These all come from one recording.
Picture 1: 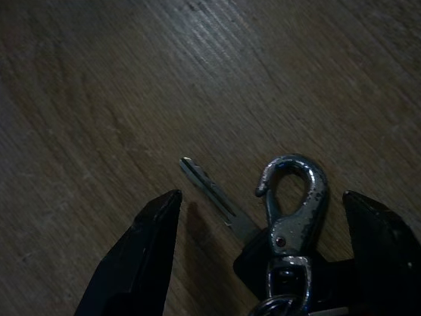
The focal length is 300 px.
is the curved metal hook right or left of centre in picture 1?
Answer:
right
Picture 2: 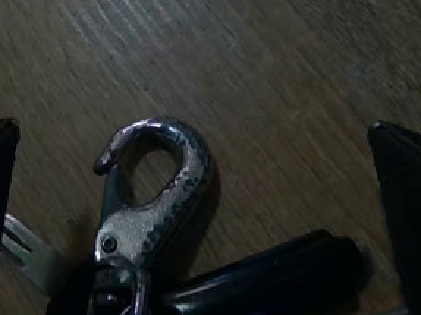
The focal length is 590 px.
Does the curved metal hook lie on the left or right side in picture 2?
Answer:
left
